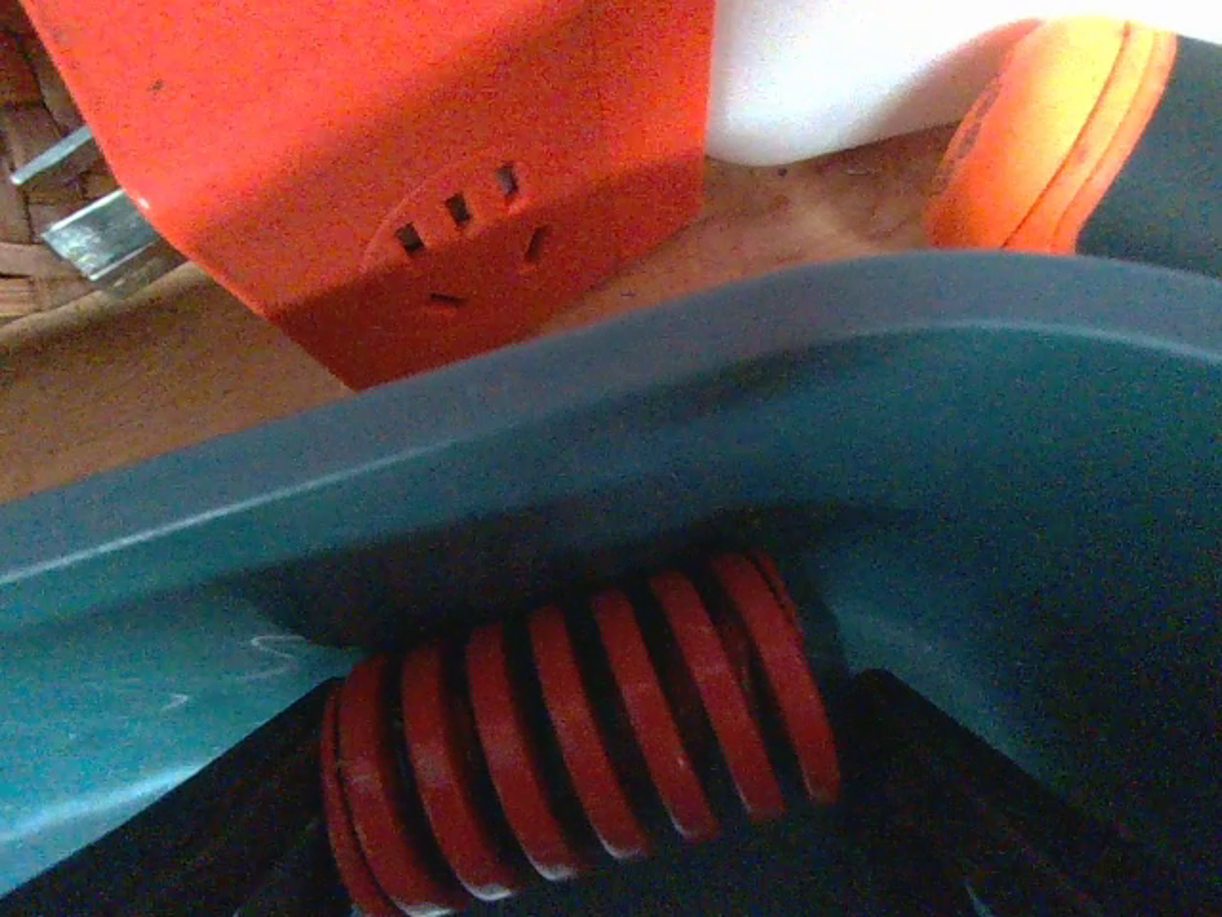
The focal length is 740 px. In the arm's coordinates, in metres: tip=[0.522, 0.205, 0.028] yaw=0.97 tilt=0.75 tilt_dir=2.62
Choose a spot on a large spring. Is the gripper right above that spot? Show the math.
Large spring: pixel (506, 755)
Spot straight below the gripper: (611, 710)
Gap right in the image ≈ -0.009 m
Gap up in the image ≈ -0.003 m
Image right, in the arm's axes = (cos(yaw), sin(yaw)) = (cos(0.97), sin(0.97)) = (0.565, 0.825)
Image up, in the arm's axes = (-sin(yaw), cos(yaw)) = (-0.825, 0.565)
Move = gap right × image right + gap up × image up = -0.009 × (0.565, 0.825) + (-0.003) × (-0.825, 0.565) = (-0.003, -0.009) m
Target = tip + move = (0.522, 0.205) + (-0.003, -0.009) = (0.519, 0.196) m
Length of the move = √((-0.003)² + (-0.009)²) = 0.009 m
Lined up (within 0.02 m)? 0.009 < 0.02, so yes
